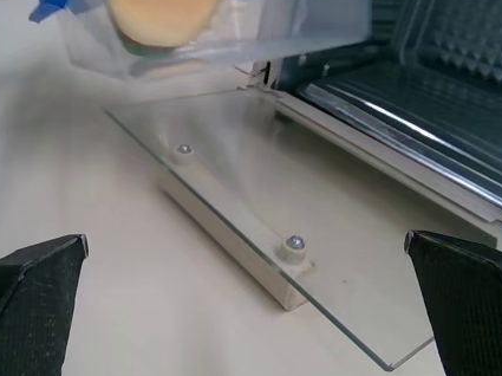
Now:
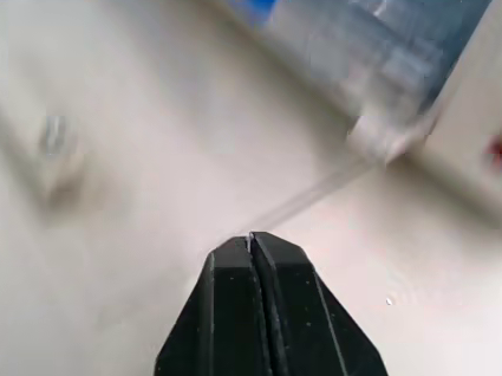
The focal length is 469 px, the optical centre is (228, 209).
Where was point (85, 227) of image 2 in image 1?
[301, 311]
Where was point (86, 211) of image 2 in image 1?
[297, 299]
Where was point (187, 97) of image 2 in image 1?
[342, 218]
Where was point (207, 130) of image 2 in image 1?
[367, 243]
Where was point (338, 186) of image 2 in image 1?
hidden
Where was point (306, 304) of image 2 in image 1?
on the gripper
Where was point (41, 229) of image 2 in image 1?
[267, 311]
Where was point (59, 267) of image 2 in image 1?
[291, 341]
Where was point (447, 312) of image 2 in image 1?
out of view
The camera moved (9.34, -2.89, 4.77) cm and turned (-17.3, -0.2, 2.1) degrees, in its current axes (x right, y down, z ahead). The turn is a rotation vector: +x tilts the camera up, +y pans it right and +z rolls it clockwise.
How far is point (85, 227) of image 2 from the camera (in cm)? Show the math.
Match in image 1: (301, 311)
Lens distortion: small
With the camera's turn undone = (301, 311) rotated by (17.3, 0.2, -2.1) degrees = (302, 165)
Disparity in x = 302 - 85 = 217 px
Pixels from centre = 302 - 228 = 74 px
Depth = (focal length * move right - pixels from centre * move ahead) / disparity = (469 * 9.34 - 74 * 4.77) / 217 = (4380.46 - 352.98) / 217 = 4027.48 / 217 = 18.6 cm
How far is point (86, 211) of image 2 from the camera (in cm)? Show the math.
Match in image 1: (297, 299)
Lens distortion: small
With the camera's turn undone = (297, 299) rotated by (17.3, 0.2, -2.1) degrees = (299, 154)
Disparity in x = 299 - 86 = 213 px
Pixels from centre = 299 - 228 = 71 px
Depth = (focal length * move right - pixels from centre * move ahead) / disparity = (469 * 9.34 - 71 * 4.77) / 213 = (4380.46 - 338.67) / 213 = 4041.79 / 213 = 19.0 cm
